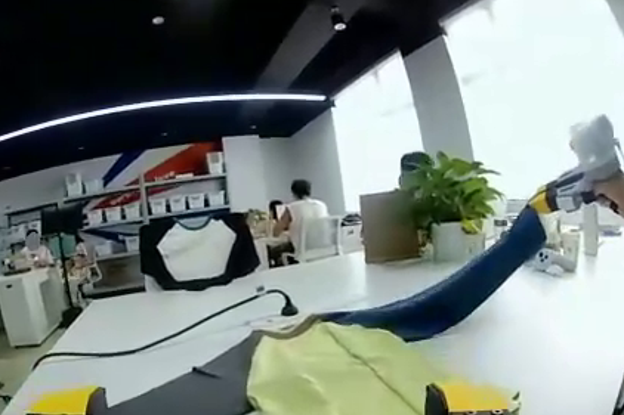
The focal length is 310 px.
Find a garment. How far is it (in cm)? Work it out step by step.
Pixel: (197, 263)
Opposite edges: (141, 257), (255, 248)
Span in pixels = sqrt((255 - 141)^2 + (257 - 248)^2) = 114 px
True span: about 46.2 cm
Distance = focal length * true span / span in pixels = 310 * 46.2 / 114 = 125.6 cm
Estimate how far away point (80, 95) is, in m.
3.01
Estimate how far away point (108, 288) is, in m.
4.60
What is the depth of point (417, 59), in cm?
249.7
